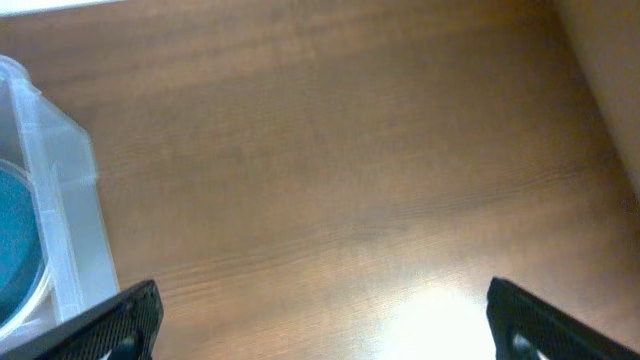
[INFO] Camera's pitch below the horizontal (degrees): 76
